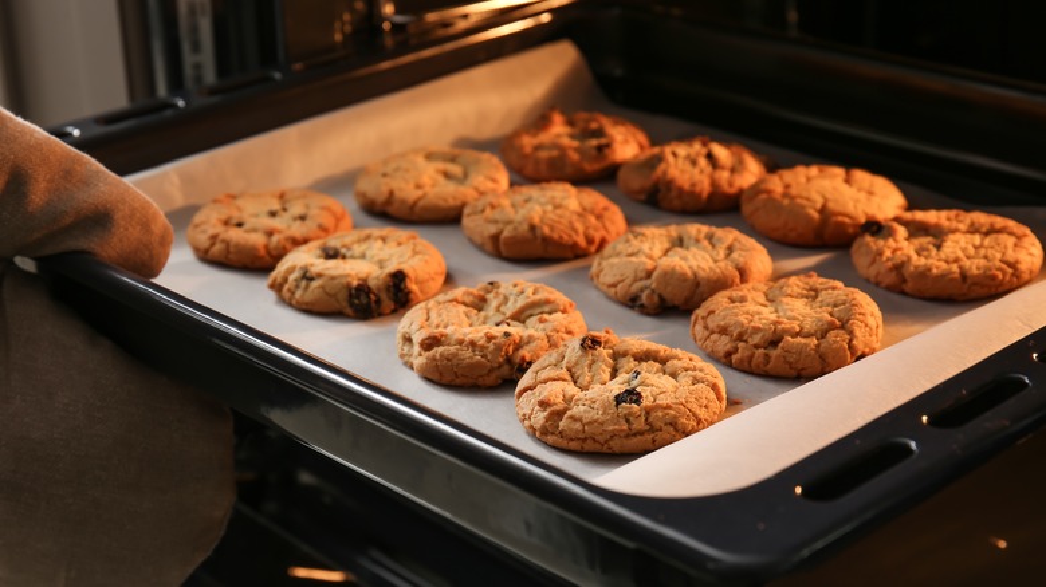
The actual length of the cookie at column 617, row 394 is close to 8.3 cm.
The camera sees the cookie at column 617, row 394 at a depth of 80.7 cm.
